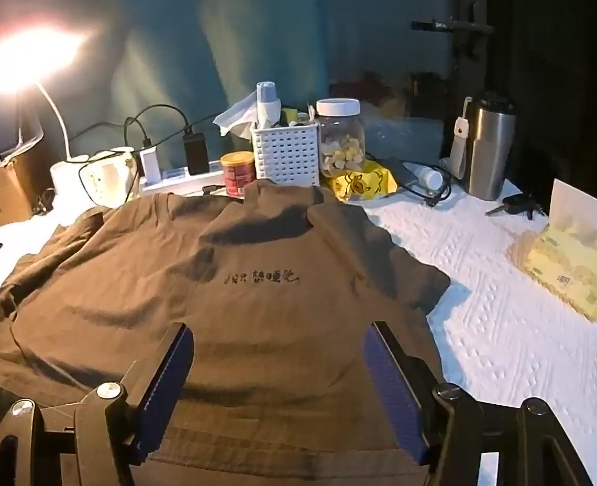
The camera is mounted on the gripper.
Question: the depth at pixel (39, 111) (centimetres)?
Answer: 44.7

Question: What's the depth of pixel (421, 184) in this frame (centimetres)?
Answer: 49.3

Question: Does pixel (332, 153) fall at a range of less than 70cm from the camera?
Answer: yes

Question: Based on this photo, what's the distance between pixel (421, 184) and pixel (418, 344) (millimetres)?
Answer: 315

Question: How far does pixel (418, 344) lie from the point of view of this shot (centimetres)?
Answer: 25.4

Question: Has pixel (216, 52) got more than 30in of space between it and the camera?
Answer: no

